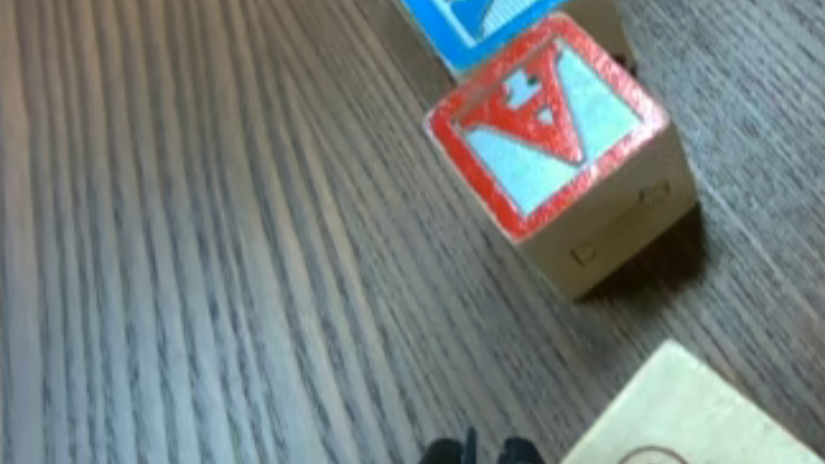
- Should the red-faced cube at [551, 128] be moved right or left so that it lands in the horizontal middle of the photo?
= left
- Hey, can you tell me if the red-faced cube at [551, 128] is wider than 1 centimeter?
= yes
